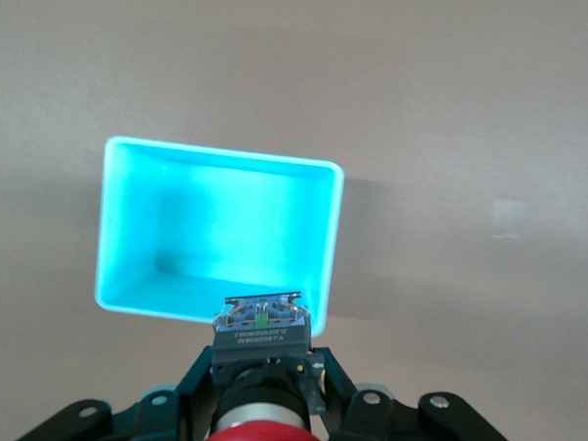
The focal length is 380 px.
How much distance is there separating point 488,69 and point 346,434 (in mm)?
289

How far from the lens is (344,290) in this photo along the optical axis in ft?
0.993

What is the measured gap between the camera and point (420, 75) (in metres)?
0.286

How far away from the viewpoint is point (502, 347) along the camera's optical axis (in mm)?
304

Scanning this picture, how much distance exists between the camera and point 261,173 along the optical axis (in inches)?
11.54

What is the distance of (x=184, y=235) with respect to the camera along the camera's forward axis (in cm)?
30.0

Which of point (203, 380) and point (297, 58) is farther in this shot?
point (297, 58)

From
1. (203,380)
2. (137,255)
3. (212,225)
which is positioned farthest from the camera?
(212,225)

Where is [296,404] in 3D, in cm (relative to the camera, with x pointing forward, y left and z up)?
(10.6, -0.1, -5.2)

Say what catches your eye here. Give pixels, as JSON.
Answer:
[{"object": "red mushroom-capped push-button", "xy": [260, 440]}]

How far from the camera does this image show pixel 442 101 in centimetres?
28.8

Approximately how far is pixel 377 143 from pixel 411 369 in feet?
0.604

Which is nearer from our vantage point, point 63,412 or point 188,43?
point 63,412

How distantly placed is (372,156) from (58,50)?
0.846 feet

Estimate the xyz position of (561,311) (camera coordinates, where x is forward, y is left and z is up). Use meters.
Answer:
(0.300, -0.214, -0.073)

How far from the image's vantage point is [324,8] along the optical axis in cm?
28.4

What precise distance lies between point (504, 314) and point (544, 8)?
23.4 centimetres

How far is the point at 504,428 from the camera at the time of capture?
1.018 ft
